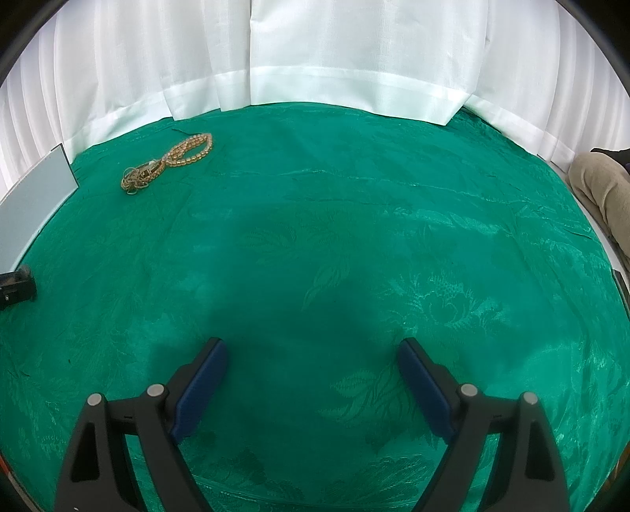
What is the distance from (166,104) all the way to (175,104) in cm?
8.6

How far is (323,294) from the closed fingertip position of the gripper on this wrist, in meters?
0.024

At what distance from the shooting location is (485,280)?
0.135 m

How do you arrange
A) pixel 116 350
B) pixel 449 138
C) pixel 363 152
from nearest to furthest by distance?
pixel 116 350 < pixel 363 152 < pixel 449 138

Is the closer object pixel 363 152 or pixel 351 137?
pixel 363 152

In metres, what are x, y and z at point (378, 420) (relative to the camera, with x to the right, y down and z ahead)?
(0.029, 0.066, 0.088)

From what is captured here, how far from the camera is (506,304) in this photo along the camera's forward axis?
0.400 ft

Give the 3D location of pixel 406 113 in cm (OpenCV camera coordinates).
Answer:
(18.2, -30.4, 36.9)

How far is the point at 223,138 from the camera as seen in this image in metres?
0.290

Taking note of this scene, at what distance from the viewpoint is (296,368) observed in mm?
103

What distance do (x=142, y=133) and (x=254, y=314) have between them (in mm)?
562

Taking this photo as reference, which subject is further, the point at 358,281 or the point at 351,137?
the point at 351,137

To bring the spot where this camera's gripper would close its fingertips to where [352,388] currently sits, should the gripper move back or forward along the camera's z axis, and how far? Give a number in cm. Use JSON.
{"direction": "back", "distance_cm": 3.2}

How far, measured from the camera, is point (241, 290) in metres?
0.130

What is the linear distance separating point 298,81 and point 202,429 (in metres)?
0.552

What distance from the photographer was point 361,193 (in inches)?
7.53

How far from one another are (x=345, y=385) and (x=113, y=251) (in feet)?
0.647

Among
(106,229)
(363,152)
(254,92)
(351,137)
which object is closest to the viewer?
(106,229)

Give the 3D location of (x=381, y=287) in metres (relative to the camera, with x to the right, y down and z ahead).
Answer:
(0.039, 0.010, 0.132)

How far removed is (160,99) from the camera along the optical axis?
400 mm

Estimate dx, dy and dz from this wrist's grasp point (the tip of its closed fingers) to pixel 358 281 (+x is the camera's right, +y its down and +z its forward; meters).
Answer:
(0.025, -0.030, 0.006)

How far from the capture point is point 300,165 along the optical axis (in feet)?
0.737

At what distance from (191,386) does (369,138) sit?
322 mm

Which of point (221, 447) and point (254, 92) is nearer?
point (221, 447)

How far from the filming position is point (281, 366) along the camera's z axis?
0.104 m

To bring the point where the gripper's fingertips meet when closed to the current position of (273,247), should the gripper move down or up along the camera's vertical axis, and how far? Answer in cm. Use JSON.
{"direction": "up", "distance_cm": 5.1}

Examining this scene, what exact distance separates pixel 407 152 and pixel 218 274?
0.848 feet
